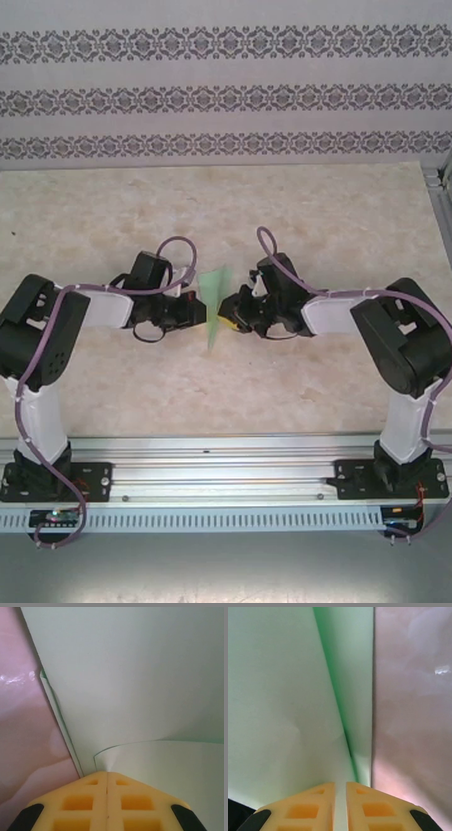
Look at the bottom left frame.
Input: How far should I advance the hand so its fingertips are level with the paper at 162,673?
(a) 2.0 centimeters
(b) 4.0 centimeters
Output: a
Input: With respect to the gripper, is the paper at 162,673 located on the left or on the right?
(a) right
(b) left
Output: a
